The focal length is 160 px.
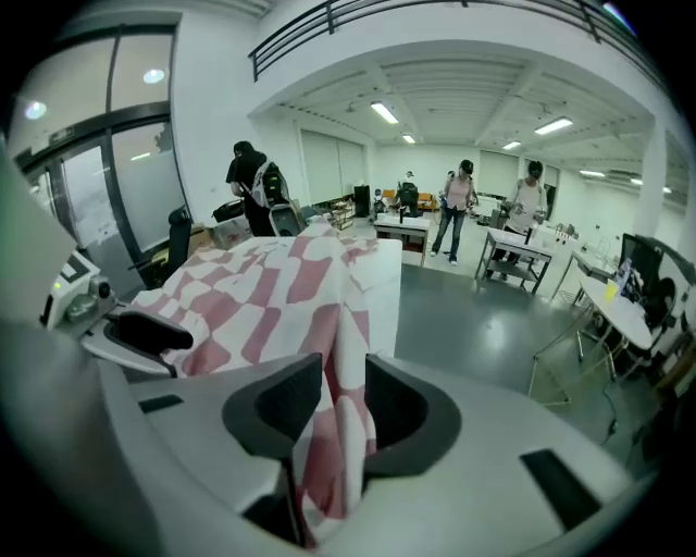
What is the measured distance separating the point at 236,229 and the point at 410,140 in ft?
17.86

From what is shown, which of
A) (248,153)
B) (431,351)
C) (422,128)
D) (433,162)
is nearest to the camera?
(431,351)

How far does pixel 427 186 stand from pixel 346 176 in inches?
120.63

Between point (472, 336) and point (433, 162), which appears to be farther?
point (433, 162)

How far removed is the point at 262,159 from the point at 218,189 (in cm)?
138.3

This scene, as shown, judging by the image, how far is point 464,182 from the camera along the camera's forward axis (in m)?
1.81

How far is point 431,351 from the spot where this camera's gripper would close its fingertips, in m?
1.14

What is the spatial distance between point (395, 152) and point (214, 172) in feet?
19.66

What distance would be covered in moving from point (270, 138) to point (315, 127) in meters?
1.46

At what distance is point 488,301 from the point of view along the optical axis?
128.0cm

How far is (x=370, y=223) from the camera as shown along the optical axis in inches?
187.73

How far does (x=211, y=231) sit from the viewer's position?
184.0cm

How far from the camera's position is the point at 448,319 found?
1176 mm

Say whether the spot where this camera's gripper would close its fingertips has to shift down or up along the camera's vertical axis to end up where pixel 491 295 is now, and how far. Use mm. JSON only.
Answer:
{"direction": "down", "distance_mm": 172}

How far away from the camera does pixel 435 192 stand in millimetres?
5275

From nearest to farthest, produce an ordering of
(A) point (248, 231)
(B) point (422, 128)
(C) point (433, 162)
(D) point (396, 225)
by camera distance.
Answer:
(D) point (396, 225) < (A) point (248, 231) < (B) point (422, 128) < (C) point (433, 162)

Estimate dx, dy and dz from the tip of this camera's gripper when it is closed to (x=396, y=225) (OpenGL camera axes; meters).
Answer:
(0.582, 0.582, -1.643)

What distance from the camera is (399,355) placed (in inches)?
38.53

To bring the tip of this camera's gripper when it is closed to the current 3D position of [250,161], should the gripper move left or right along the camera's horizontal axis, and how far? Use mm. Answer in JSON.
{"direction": "left", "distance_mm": 833}

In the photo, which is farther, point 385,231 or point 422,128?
point 422,128

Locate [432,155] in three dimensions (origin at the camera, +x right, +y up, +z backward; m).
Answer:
(3.132, 4.231, -4.738)

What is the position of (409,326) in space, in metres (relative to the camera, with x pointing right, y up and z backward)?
(0.491, -0.408, -1.171)

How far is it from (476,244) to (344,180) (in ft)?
13.59

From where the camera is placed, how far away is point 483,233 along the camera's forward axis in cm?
356.9

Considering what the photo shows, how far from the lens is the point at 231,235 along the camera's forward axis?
2019mm

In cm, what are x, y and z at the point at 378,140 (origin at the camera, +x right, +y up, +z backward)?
(130.8, 504.9, -522.5)

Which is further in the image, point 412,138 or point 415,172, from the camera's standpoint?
point 415,172
